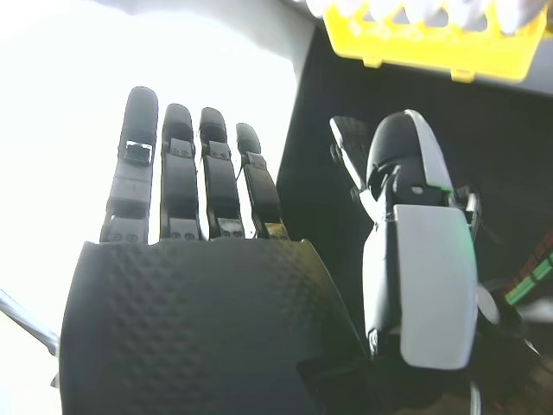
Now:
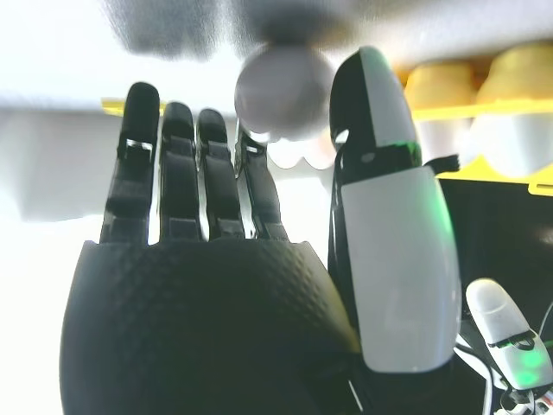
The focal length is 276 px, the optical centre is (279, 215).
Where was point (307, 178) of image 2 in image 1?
[283, 66]
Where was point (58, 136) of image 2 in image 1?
out of view
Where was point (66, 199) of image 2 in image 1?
out of view
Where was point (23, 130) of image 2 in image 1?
out of view
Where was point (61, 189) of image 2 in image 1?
out of view
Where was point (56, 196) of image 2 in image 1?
out of view
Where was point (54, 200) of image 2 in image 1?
out of view
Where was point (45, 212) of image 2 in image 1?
out of view
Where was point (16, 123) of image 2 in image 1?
out of view
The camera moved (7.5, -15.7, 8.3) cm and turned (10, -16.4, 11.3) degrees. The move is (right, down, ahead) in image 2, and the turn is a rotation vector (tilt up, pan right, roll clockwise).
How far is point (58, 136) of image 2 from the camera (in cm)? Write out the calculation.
Same point in image 1: out of view, so can't triangulate
Depth by eye: about 31.5 cm
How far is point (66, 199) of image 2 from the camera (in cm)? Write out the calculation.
Same point in image 1: out of view, so can't triangulate
Depth by eye: about 33.3 cm
